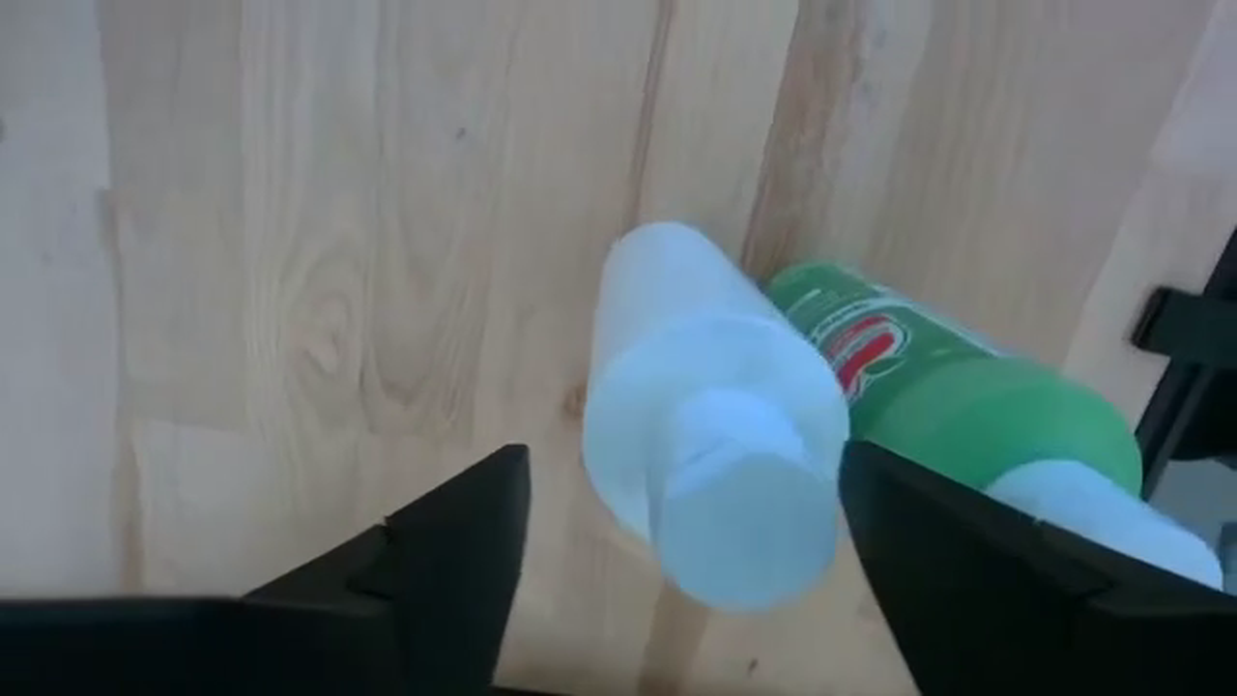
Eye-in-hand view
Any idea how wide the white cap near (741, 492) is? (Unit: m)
0.029
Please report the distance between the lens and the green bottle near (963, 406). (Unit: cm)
11.6
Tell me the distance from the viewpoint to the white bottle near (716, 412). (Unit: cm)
10.6
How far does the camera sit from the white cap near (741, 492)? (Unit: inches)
3.8
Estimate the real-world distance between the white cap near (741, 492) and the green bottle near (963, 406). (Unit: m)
0.051
